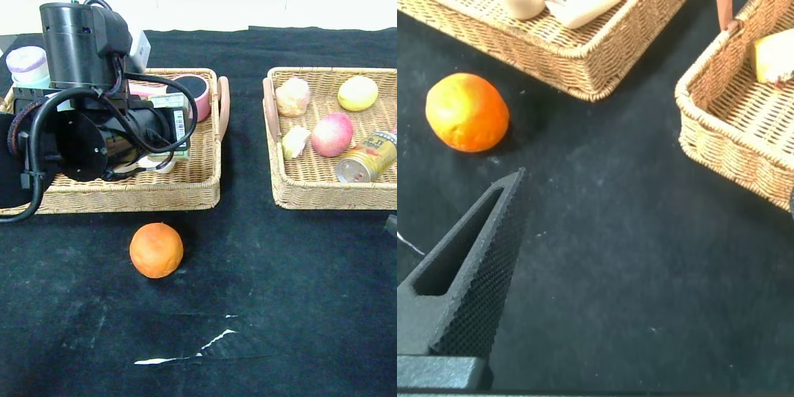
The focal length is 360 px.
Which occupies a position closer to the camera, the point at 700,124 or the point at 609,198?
the point at 700,124

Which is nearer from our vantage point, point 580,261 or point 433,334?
point 433,334

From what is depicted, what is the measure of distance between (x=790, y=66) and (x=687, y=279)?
214mm

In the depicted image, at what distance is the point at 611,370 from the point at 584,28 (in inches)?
14.70

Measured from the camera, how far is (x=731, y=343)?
0.253 metres

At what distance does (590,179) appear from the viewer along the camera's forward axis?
0.345 meters

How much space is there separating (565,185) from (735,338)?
0.652 feet

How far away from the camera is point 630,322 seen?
0.280m

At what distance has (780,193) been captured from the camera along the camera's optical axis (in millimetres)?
271

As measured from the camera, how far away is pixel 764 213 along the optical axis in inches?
11.24

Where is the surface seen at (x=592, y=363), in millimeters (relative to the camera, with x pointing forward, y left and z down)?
(275, 2, 127)

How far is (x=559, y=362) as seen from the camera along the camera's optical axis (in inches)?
11.11

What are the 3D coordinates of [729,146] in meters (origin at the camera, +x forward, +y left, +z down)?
(0.268, -0.104, -0.041)

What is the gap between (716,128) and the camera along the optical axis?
0.258 meters

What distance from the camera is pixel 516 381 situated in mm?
285

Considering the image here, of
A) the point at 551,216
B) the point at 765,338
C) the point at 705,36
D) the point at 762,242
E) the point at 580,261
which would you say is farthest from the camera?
the point at 705,36

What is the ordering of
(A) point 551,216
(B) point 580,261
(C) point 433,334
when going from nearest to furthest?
(C) point 433,334 < (B) point 580,261 < (A) point 551,216

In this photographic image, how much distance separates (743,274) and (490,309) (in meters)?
0.232

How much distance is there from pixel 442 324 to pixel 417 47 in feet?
1.727

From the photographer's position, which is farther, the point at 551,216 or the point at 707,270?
the point at 551,216

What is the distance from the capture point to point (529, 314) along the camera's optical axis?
30.5cm

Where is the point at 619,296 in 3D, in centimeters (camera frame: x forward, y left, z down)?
(29.1, -2.0, 8.0)

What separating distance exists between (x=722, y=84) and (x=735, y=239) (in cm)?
15.0
